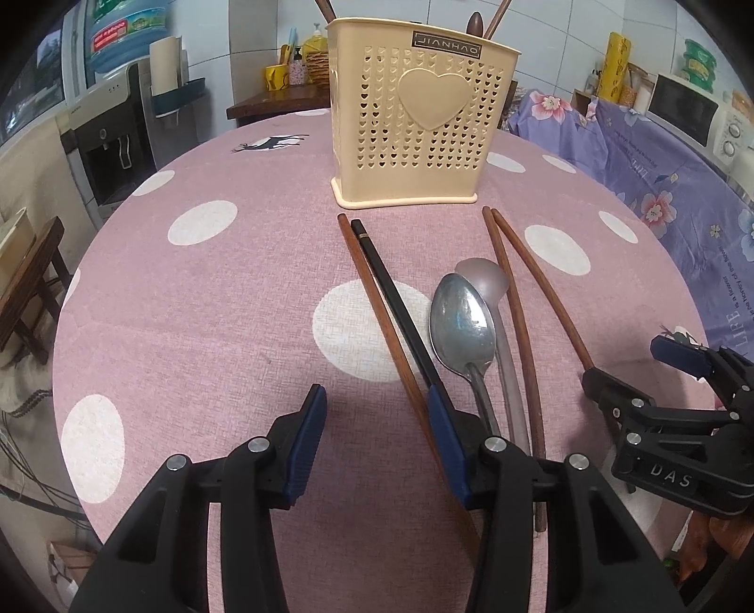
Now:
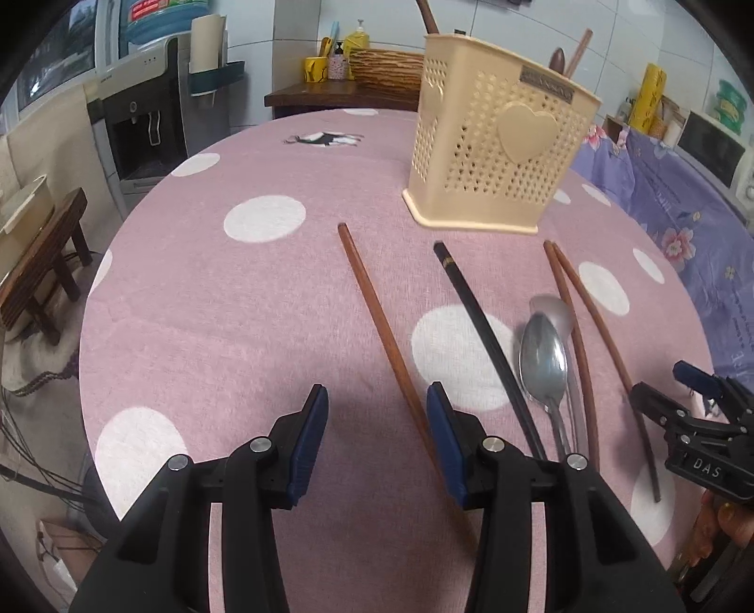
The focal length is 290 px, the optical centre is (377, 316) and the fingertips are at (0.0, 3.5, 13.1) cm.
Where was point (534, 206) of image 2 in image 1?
[465, 173]
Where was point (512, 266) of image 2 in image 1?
[440, 235]
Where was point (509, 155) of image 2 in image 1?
[420, 123]
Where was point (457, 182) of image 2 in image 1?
[370, 159]
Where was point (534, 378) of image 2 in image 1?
[449, 345]
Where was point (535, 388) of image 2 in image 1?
[451, 356]
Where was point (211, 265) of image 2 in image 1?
[154, 269]
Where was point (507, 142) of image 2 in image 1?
[414, 109]
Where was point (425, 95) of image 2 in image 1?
[331, 82]
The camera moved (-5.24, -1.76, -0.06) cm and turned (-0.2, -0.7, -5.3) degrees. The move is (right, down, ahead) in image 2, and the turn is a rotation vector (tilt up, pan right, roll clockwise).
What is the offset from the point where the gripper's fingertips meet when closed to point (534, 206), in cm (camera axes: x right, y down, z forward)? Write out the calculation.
Match in image 1: (465, 173)
Lens distortion: too large to triangulate
Depth by eye ≈ 22.4 cm
Right of the camera ≈ 14.3 cm
Down from the camera ≈ -10.1 cm
From the fingertips = (right, down, depth) - fingertips = (14.3, -10.1, 22.4) - (0.0, 3.5, 13.1) = (14.3, -13.6, 9.3) cm
If I closed now, would that point be between the fingertips? no
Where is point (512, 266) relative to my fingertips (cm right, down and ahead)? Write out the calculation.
Match in image 1: (440, 235)
Lens distortion: too large to triangulate
Depth by eye ≈ 21.2 cm
Right of the camera ≈ 10.8 cm
Down from the camera ≈ -4.0 cm
From the fingertips = (right, down, depth) - fingertips = (10.8, -4.0, 21.2) - (0.0, 3.5, 13.1) = (10.8, -7.5, 8.1) cm
If I closed now, would that point be between the fingertips? no
